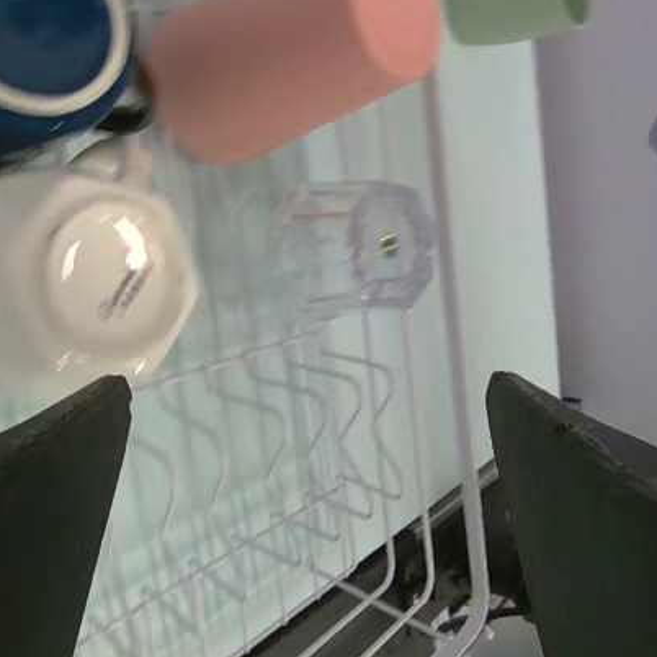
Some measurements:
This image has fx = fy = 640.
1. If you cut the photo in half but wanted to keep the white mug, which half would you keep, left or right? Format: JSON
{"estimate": "left"}
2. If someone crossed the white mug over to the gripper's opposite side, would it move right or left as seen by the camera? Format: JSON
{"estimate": "right"}
